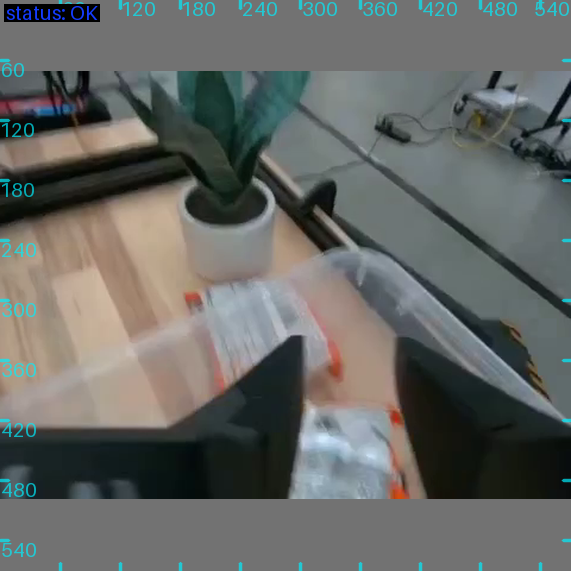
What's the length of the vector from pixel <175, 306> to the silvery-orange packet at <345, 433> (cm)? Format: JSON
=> {"value_cm": 23.7}
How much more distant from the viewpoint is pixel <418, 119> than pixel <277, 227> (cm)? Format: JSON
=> {"value_cm": 257.5}
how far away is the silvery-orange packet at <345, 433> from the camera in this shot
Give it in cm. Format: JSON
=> {"value_cm": 23.3}
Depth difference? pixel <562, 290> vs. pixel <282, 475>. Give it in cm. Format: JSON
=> {"value_cm": 174.4}
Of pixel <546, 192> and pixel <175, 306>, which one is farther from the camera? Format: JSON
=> {"value": "pixel <546, 192>"}
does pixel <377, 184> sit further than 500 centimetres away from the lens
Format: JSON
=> {"value": false}
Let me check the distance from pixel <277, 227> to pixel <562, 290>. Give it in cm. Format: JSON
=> {"value_cm": 190.0}
